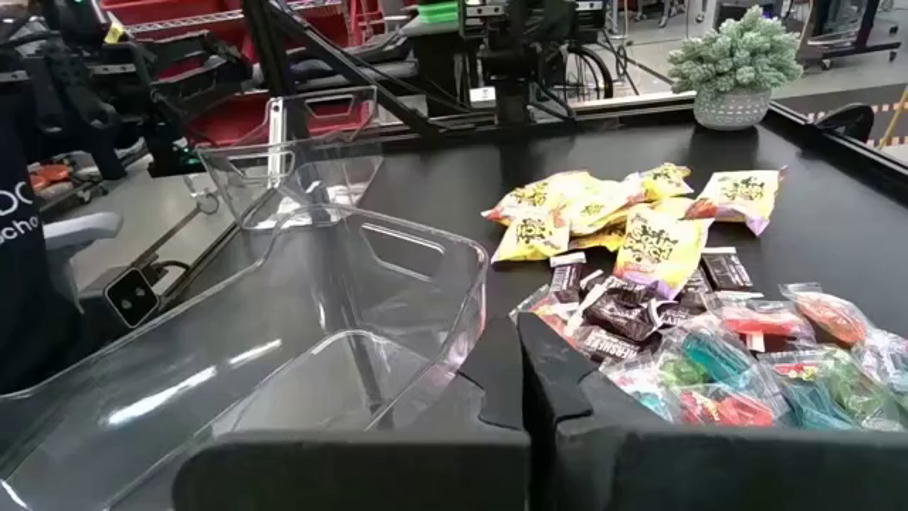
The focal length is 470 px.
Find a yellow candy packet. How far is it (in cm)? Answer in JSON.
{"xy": [534, 199], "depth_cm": 46.6}
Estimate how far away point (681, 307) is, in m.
0.329
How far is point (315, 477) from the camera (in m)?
0.036
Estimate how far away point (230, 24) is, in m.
2.298
